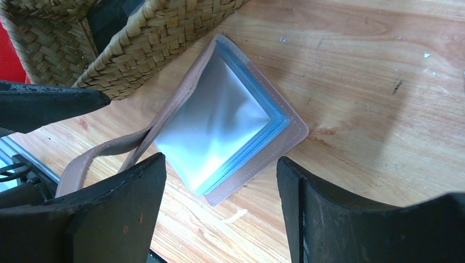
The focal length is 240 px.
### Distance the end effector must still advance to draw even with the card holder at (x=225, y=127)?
0.9 inches

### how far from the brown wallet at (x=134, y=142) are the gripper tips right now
2.1 inches

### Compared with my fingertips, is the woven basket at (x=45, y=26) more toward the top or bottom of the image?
top

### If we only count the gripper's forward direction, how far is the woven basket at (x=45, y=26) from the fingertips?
4.2 inches

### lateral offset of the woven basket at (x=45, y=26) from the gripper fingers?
5.8 inches left

